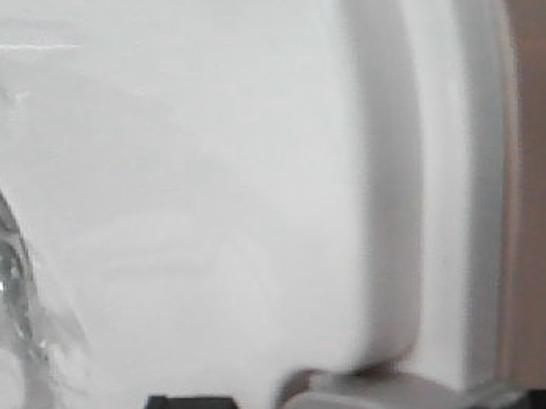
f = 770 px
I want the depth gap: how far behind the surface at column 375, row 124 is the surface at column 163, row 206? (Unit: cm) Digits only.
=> 2.4
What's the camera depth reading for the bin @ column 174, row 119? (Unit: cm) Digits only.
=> 11.3
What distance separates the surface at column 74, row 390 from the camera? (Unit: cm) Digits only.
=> 16.9
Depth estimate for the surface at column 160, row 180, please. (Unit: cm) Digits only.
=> 11.9
